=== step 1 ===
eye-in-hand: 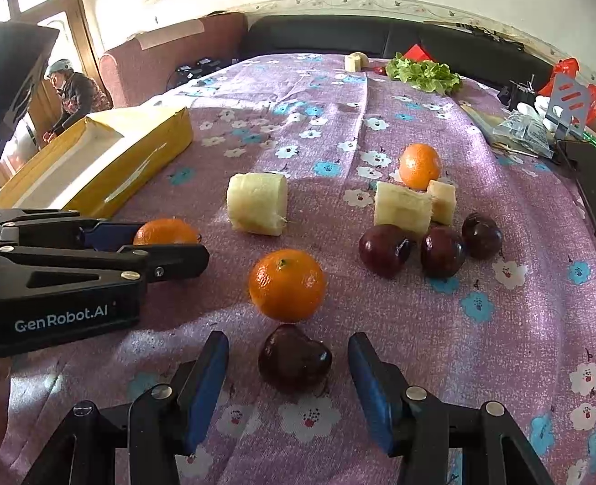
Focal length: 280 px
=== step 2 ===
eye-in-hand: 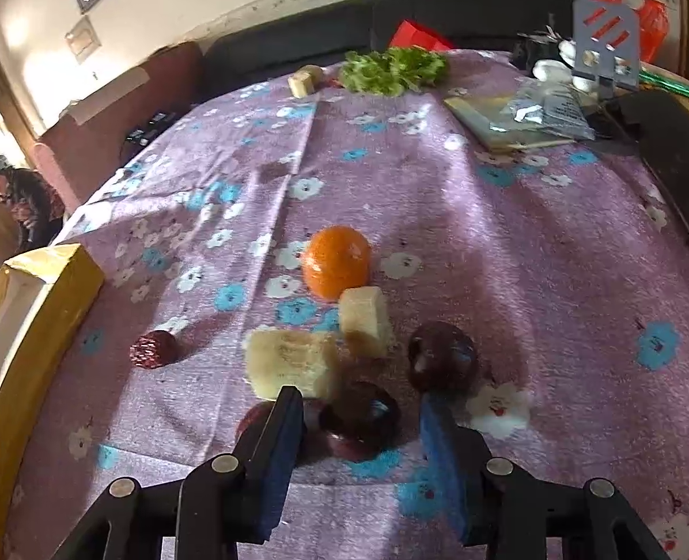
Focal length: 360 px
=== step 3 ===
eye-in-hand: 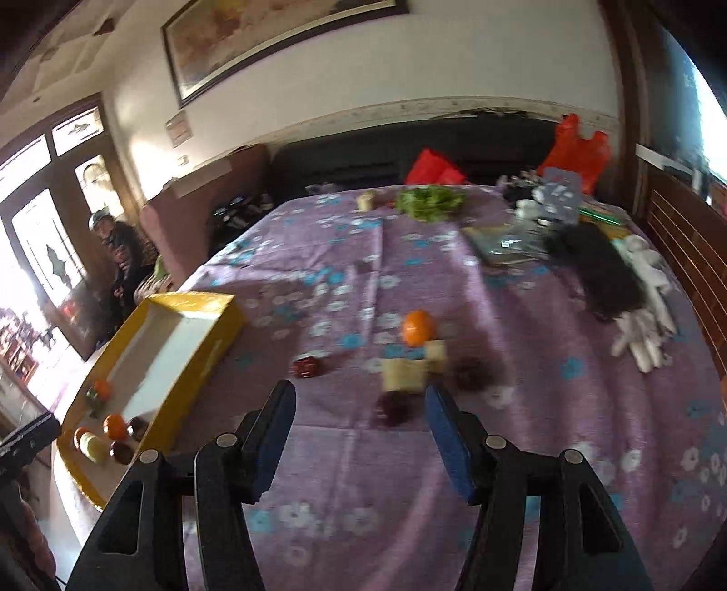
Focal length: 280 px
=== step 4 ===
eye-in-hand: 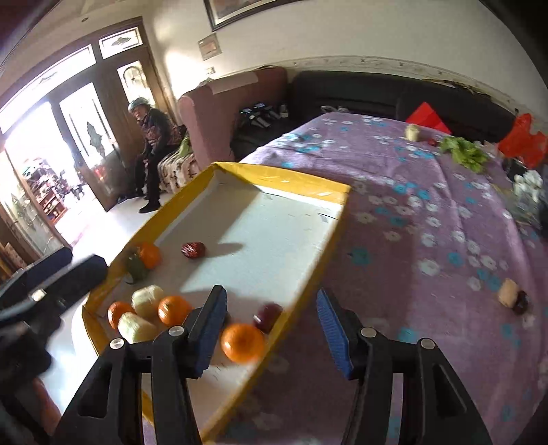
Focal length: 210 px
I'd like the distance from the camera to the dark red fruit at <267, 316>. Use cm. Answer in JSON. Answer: {"result_cm": 16.8}
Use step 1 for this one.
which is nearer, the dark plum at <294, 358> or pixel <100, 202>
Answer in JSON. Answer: {"result": "dark plum at <294, 358>"}
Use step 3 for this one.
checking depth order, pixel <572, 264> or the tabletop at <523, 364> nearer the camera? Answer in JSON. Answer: {"result": "tabletop at <523, 364>"}
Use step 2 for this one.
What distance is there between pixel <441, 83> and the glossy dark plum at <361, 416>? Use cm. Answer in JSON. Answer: {"result_cm": 37.2}
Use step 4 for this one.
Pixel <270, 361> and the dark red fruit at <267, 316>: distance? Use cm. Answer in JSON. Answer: {"result_cm": 4.3}
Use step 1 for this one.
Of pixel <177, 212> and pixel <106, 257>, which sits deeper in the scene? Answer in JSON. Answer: {"result": "pixel <177, 212>"}
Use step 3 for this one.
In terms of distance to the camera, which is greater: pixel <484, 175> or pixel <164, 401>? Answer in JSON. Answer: {"result": "pixel <484, 175>"}
